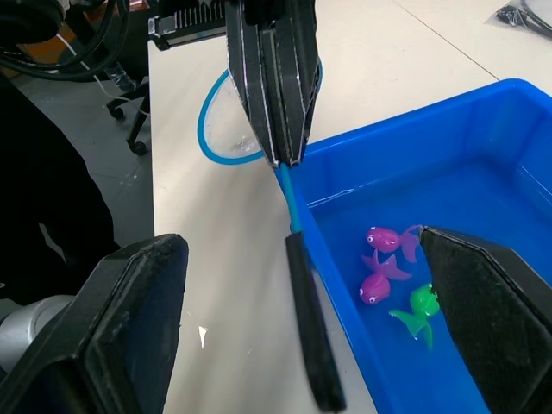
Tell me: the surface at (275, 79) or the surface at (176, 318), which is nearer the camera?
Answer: The surface at (176, 318).
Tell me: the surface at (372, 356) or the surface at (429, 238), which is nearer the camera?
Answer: The surface at (429, 238).
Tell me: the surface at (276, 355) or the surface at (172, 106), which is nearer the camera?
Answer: The surface at (276, 355).
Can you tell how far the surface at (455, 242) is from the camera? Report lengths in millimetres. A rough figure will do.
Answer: About 80 mm.
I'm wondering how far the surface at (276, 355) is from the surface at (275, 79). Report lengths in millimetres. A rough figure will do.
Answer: About 189 mm.
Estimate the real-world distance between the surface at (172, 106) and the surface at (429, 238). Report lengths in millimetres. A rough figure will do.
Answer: About 434 mm.
